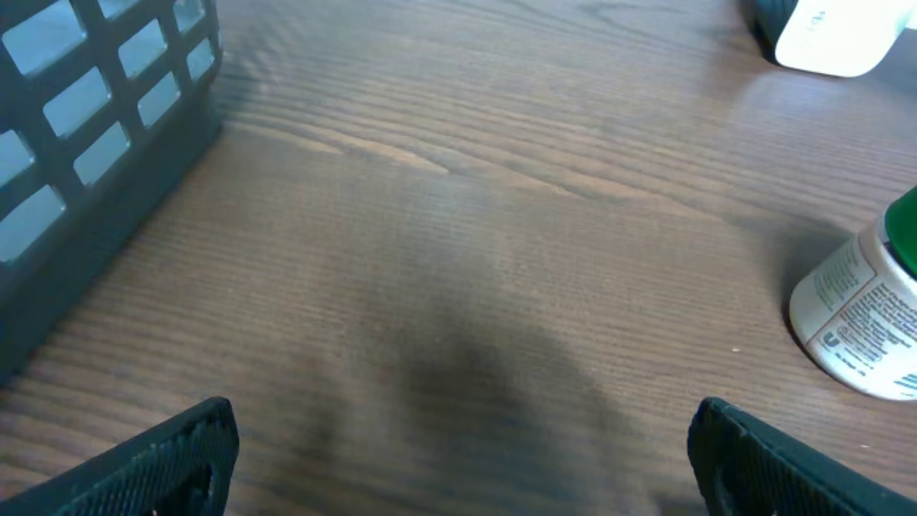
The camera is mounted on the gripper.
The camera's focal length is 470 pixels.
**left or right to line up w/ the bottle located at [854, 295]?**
Right for the bottle located at [854, 295].

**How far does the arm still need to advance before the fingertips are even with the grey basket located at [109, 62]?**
Estimated 10.0cm.

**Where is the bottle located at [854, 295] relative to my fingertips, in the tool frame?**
The gripper should go 16.5cm to the right, 2.7cm down and 9.5cm forward.

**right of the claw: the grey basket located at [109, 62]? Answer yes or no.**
No

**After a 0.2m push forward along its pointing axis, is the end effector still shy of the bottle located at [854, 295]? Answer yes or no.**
No

